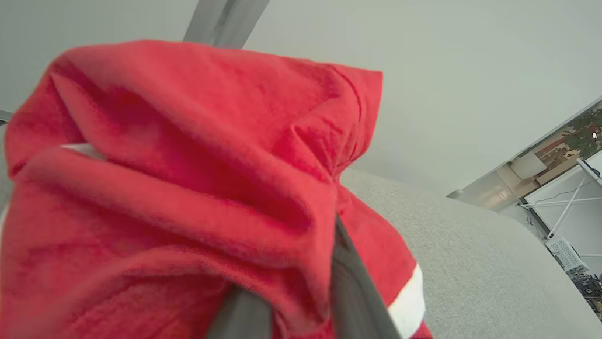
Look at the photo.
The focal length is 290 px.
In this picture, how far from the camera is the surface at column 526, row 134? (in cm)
87.0
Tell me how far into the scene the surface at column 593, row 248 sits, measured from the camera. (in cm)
259.2
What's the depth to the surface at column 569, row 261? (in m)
2.568
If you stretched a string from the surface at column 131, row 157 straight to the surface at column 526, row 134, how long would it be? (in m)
1.078
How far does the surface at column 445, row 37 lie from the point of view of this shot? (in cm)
52.4
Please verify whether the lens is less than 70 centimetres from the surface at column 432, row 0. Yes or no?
Yes.
